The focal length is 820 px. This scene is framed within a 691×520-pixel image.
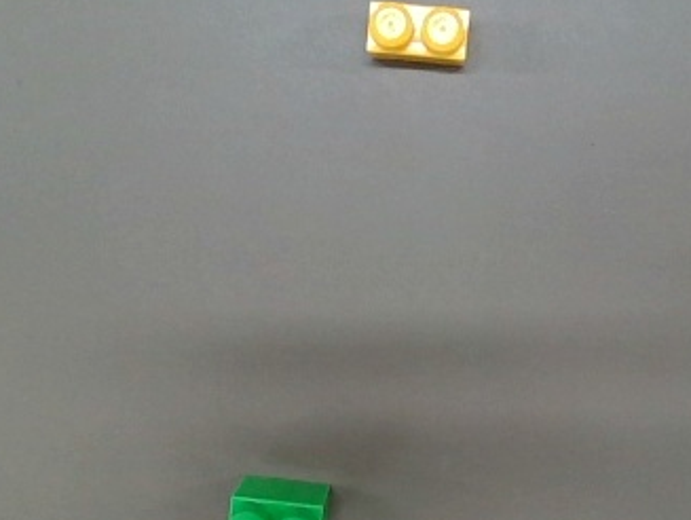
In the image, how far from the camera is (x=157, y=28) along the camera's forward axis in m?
0.554

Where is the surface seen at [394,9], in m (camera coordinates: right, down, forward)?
(0.030, -0.151, 0.492)

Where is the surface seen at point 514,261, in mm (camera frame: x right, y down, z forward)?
(116, 1, 553)

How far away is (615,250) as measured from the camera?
0.545m

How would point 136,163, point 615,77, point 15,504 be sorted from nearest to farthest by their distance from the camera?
1. point 615,77
2. point 136,163
3. point 15,504

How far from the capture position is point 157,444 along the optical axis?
1.955 ft

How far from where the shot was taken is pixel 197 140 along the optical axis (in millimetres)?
561

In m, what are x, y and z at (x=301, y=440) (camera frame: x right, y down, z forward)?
(-0.030, 0.128, 0.585)

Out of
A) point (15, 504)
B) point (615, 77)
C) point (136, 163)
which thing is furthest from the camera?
point (15, 504)

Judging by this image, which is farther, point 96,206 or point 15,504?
point 15,504

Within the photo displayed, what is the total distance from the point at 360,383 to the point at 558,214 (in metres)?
0.180

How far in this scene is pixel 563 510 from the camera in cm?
57.5

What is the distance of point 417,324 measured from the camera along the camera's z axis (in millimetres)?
565

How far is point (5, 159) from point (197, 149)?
0.132 metres

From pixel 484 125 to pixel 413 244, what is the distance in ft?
0.306

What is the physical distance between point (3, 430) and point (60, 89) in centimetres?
24.4

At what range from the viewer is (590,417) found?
1.849 ft

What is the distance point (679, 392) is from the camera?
555mm

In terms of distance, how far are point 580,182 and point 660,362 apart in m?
0.138

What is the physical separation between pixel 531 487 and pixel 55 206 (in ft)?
1.261

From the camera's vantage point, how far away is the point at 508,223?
55.0 cm

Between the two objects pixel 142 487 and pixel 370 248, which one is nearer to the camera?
pixel 370 248

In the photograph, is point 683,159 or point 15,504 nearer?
point 683,159
